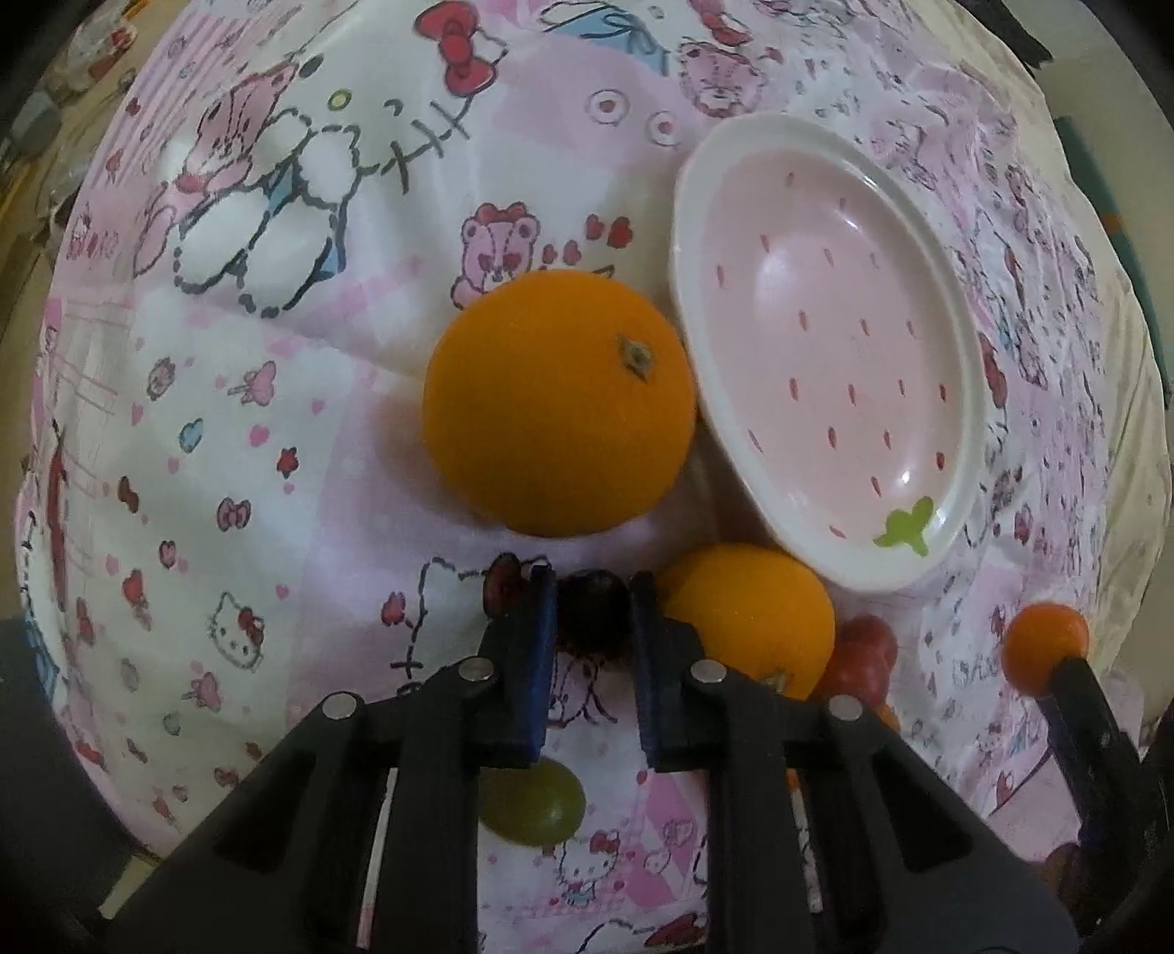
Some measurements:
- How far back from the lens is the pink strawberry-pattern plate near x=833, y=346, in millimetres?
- It's roughly 166 mm from the lens.
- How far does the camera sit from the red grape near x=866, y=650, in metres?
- Around 0.126 m.
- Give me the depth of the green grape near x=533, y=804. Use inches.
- That's 3.8 in.
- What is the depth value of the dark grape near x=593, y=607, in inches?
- Estimated at 4.3 in.
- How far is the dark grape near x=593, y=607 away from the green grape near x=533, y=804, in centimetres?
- 5.8 cm
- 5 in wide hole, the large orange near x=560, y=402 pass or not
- yes
